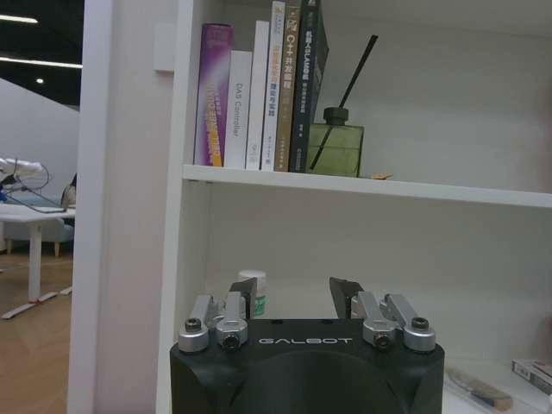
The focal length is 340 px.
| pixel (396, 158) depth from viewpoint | 677 mm |
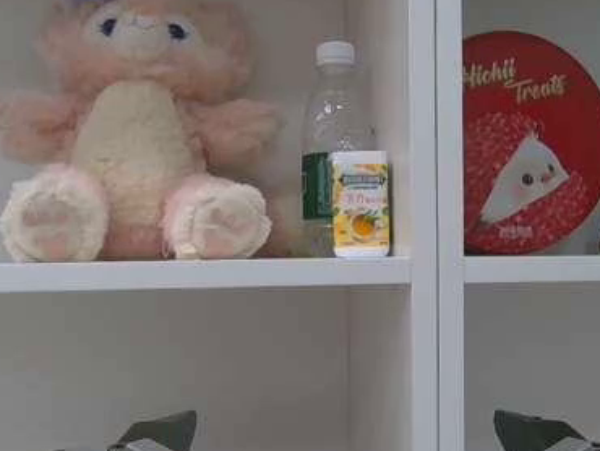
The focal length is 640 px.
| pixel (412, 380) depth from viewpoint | 432 mm |
